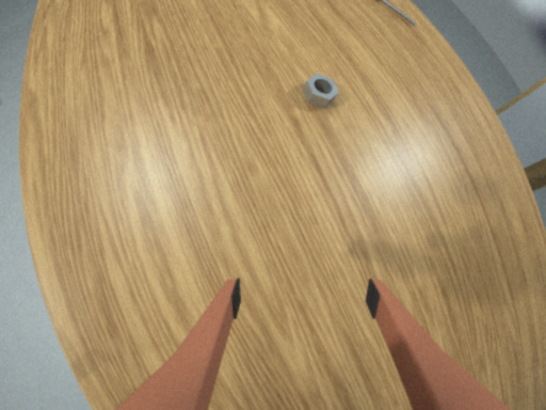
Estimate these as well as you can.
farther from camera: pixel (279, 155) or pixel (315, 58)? I think pixel (315, 58).
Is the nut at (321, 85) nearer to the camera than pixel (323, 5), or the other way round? The nut at (321, 85) sits closer.
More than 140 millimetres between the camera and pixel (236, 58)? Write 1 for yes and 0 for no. 1
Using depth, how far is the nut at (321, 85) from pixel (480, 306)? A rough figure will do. Around 339 millimetres, point to point.
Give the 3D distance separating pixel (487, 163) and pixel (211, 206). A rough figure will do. I'd say 415 millimetres.
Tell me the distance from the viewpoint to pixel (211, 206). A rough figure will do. It's about 223 millimetres away.
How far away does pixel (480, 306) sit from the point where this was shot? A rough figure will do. Roughly 263 millimetres from the viewpoint.
